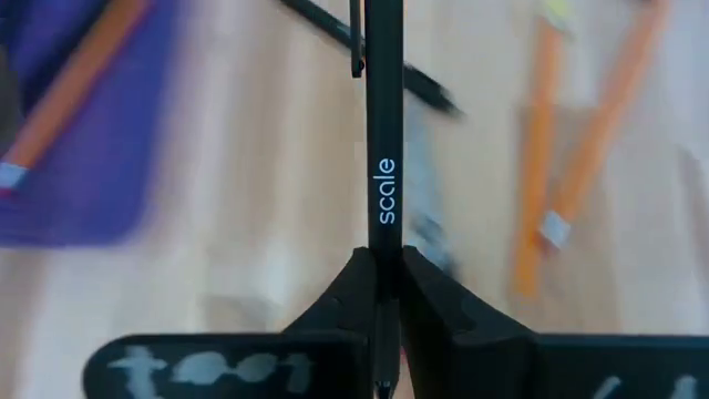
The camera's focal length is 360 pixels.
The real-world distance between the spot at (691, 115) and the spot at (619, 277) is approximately eleven centimetres.
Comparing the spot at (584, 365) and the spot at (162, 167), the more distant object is the spot at (162, 167).
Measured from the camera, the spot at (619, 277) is nineteen centimetres away.
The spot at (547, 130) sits twenty centimetres from the camera.
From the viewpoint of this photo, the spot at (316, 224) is twenty centimetres away.
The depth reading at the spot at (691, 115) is twenty centimetres.
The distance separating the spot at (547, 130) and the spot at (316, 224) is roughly fourteen centimetres.
